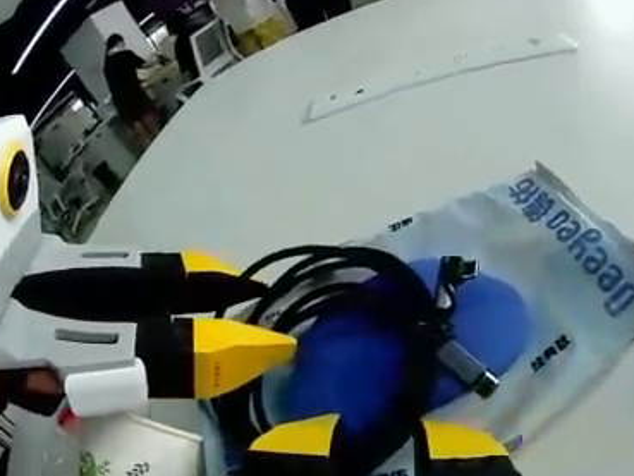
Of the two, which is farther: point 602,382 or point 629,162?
point 629,162

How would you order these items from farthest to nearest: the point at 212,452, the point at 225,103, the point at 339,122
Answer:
the point at 225,103 > the point at 339,122 > the point at 212,452

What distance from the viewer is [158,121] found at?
3.121m

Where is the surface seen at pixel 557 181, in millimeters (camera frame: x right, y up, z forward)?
(115, 30, 146)

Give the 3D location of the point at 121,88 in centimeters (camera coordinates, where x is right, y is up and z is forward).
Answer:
(-182.4, 135.9, 275.5)

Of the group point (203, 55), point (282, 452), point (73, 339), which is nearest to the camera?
point (282, 452)

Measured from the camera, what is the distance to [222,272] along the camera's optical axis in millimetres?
176

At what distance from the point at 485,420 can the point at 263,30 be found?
268.2 centimetres

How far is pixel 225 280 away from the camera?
0.572ft

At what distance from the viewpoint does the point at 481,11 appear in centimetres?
41.6

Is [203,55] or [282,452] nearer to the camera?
[282,452]

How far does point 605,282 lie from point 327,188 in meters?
0.197

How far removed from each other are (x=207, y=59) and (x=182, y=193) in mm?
2489

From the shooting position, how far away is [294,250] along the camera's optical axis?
0.597 ft

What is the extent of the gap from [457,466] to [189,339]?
0.092 m

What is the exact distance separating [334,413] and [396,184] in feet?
0.493

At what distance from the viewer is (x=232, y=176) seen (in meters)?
0.367

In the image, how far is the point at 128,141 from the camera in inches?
137.41

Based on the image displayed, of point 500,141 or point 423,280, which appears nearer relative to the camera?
point 423,280

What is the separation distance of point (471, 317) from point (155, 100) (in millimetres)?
3687

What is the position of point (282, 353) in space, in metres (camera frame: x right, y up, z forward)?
(-0.014, -0.043, 0.130)

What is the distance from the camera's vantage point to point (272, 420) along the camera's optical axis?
5.88 inches

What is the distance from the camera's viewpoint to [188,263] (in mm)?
173
